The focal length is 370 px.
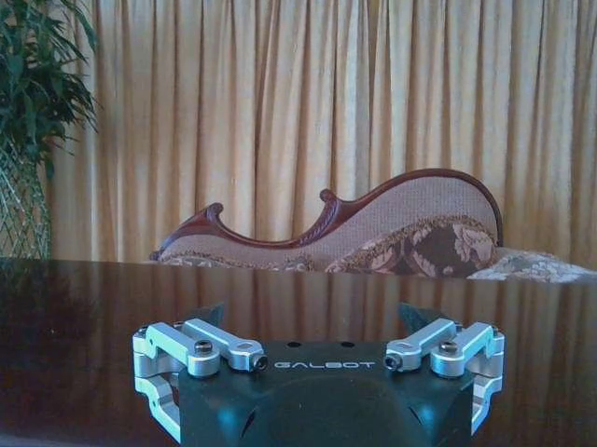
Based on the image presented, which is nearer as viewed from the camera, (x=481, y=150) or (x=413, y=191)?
(x=413, y=191)

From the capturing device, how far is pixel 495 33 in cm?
214.7

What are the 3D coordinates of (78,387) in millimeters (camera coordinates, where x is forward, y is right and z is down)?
(242, -144, 109)

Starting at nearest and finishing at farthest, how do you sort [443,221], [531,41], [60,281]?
1. [60,281]
2. [443,221]
3. [531,41]

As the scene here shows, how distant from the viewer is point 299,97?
2.293 m

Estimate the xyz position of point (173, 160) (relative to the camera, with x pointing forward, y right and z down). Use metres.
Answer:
(2.416, -0.805, -0.436)

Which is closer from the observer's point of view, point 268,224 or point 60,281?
point 60,281

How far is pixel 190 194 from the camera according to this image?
2.416 meters

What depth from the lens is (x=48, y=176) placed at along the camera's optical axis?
2009 millimetres

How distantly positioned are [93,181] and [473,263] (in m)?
2.357

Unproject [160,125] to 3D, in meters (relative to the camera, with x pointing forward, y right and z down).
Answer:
(2.405, -0.883, -0.669)

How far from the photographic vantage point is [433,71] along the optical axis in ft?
7.252

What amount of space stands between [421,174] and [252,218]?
109.3 centimetres

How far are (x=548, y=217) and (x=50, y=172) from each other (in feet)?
9.459

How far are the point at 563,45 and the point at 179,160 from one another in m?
2.425

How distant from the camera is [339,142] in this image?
226.2cm

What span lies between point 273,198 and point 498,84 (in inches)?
59.88

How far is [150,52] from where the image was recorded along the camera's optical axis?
7.798 ft

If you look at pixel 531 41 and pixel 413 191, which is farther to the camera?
pixel 531 41

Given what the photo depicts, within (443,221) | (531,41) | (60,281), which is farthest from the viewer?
(531,41)

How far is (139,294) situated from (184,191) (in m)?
2.064

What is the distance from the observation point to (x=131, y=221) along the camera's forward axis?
2469mm

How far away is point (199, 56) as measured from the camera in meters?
2.349
